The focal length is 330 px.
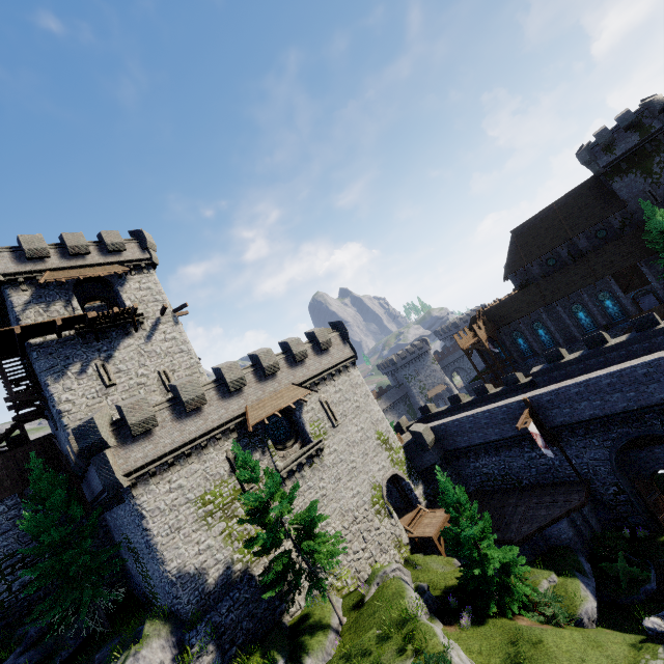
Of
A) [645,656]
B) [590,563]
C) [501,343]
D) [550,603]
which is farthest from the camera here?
[501,343]

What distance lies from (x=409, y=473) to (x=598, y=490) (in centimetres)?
1342

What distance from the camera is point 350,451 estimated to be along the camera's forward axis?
2633 cm

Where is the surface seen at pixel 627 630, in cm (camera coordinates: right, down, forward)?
(1457, 1473, 1639)

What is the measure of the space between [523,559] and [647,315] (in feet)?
58.5

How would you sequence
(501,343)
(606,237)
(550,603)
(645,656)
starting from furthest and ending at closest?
(501,343) → (606,237) → (550,603) → (645,656)

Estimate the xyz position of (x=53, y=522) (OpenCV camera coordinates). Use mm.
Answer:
(-17201, 11755, 20500)

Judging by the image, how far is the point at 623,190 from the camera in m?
38.8

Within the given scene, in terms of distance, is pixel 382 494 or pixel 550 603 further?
pixel 382 494

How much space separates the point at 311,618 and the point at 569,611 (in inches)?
516

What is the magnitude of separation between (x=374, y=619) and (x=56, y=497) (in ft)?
66.0

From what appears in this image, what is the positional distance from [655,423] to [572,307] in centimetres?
2594

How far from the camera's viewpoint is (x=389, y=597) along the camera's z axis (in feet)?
56.7

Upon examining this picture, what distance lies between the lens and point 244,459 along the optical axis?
706 inches

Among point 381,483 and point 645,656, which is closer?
point 645,656

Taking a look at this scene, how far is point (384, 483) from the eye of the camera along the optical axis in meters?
26.7

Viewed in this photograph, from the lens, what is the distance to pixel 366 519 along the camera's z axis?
24344 mm

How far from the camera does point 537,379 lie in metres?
27.4

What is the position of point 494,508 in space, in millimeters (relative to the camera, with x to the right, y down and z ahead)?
(13029, 14194, 26641)

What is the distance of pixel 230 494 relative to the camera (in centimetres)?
1998

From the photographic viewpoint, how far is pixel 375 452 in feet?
91.0

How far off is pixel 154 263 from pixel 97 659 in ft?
87.8

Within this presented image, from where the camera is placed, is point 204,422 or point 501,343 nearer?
point 204,422
